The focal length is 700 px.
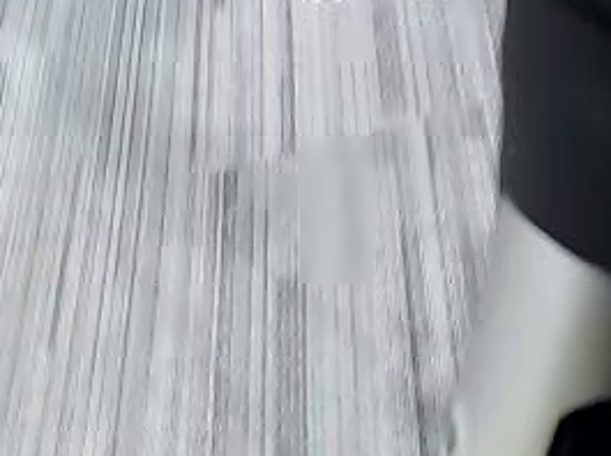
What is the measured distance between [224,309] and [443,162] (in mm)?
243

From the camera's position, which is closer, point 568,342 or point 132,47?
point 568,342

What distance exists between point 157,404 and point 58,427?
0.09m

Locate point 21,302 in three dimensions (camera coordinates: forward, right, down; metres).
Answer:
(0.785, -0.268, 0.067)

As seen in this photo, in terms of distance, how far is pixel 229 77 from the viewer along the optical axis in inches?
31.28

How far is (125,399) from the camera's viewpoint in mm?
696

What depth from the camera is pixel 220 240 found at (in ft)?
2.37

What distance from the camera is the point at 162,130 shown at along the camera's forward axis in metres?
0.80

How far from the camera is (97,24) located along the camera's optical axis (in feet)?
2.88

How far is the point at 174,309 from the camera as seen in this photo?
2.340 ft

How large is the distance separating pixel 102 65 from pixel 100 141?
0.321 ft

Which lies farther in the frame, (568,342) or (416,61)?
(416,61)

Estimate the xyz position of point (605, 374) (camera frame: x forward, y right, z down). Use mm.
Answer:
(56, 25, 12)

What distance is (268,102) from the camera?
0.76 metres

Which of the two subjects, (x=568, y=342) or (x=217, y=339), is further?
(x=217, y=339)

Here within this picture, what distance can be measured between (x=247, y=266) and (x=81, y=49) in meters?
0.37

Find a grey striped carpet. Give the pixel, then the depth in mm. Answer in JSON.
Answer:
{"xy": [56, 307], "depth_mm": 766}

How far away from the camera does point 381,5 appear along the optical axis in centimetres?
75.0
